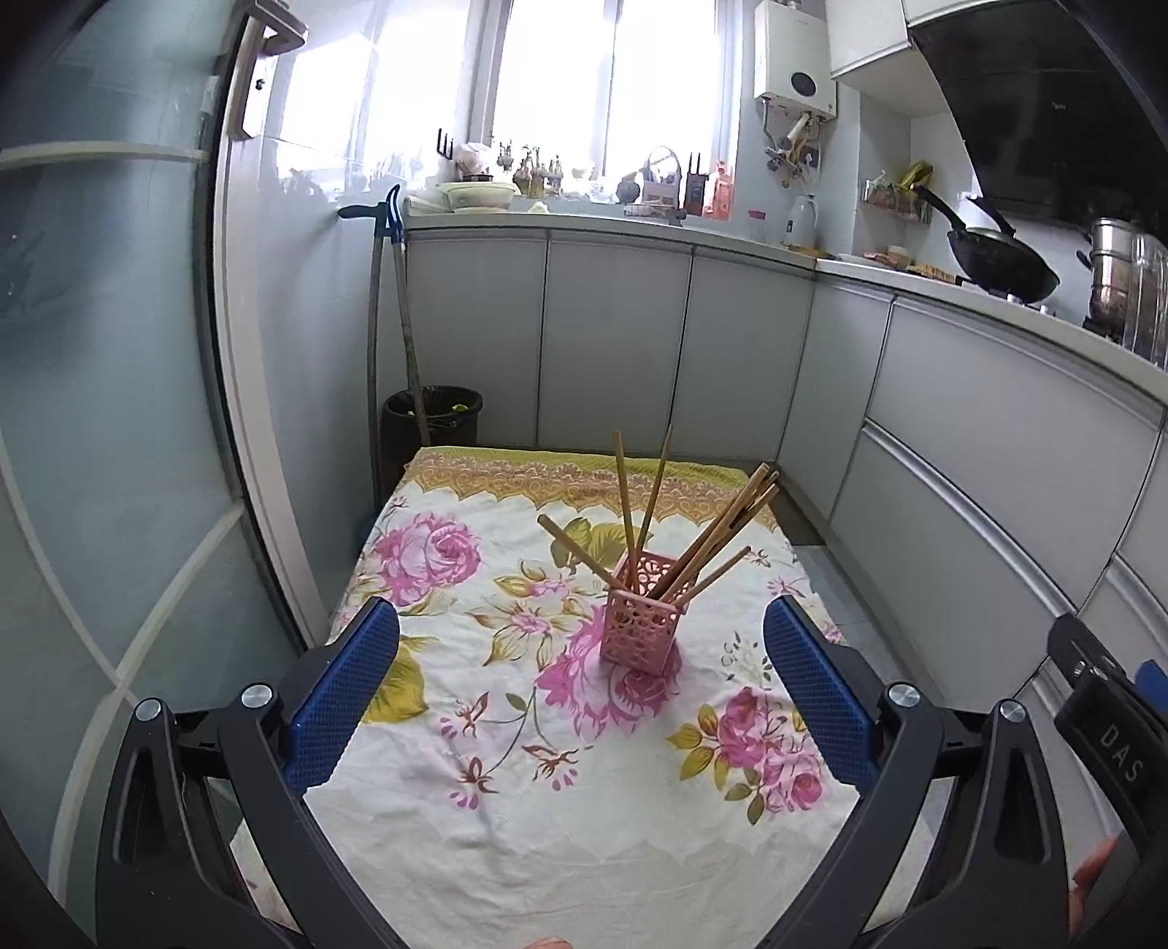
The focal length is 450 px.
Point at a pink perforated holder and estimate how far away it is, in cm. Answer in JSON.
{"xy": [639, 624], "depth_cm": 40.3}
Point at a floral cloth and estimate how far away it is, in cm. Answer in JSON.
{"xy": [517, 789], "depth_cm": 30.0}
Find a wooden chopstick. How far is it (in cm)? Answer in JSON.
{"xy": [585, 558], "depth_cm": 36.5}
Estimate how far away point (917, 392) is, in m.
0.76
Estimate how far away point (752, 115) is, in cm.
129.5
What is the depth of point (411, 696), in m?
0.37
